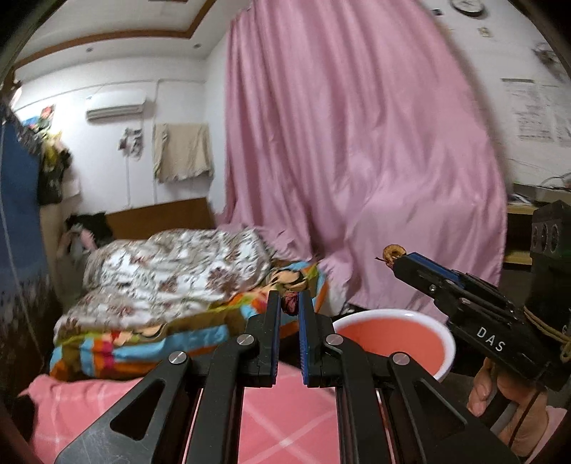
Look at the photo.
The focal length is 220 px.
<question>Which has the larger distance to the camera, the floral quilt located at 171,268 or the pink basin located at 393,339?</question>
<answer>The floral quilt</answer>
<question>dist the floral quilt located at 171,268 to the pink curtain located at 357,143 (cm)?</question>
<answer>103.8 centimetres</answer>
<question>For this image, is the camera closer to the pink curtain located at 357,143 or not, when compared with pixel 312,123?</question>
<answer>Yep</answer>
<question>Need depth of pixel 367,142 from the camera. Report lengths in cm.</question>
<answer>77.9 centimetres</answer>
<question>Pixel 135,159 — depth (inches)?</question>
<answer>79.9 inches</answer>
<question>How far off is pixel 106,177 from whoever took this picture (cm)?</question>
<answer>181.3 centimetres</answer>
